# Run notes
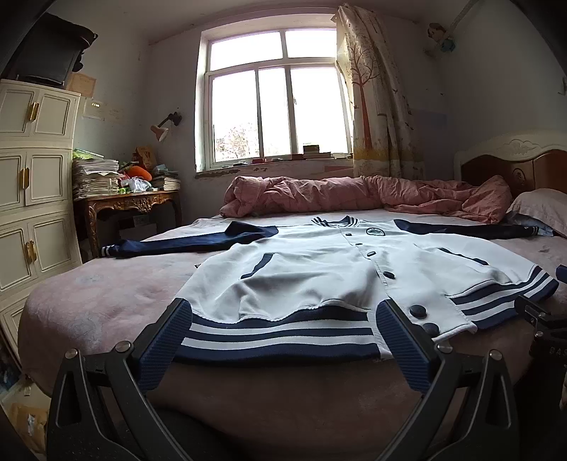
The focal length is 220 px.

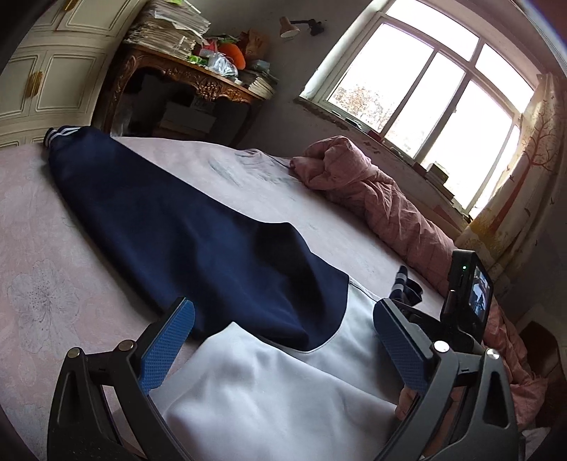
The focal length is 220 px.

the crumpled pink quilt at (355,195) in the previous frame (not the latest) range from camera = 1219 millimeters.
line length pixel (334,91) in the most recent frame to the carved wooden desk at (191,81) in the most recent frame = 921 millimeters.
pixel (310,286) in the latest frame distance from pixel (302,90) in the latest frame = 1236 millimeters.
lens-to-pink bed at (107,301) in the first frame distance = 226 millimeters.
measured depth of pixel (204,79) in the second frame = 706 millimeters.
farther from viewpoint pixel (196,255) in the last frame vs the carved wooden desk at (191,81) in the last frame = The carved wooden desk at (191,81) in the last frame.
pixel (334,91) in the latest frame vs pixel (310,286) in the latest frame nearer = Pixel (310,286) in the latest frame.
